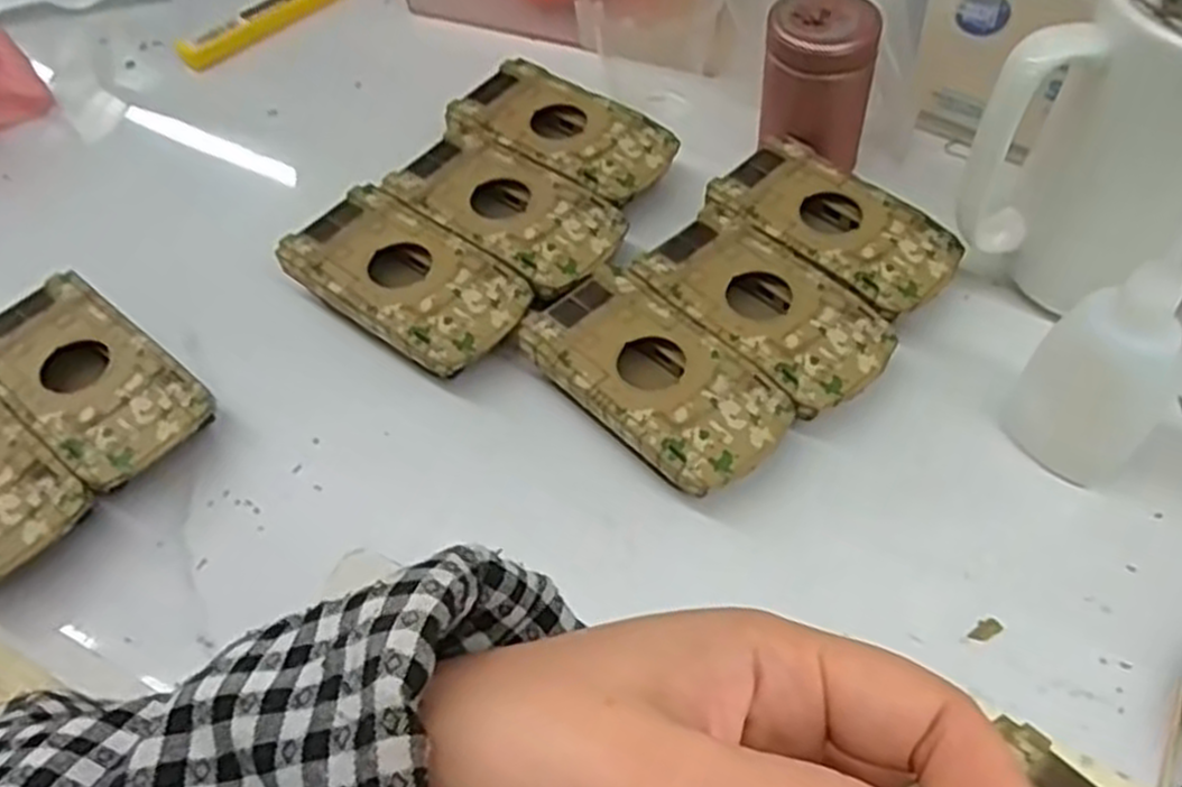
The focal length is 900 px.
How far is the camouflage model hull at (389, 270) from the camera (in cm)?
35.2
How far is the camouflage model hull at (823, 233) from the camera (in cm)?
36.0
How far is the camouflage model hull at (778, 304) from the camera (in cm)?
33.9
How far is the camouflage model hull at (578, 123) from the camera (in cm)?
39.5
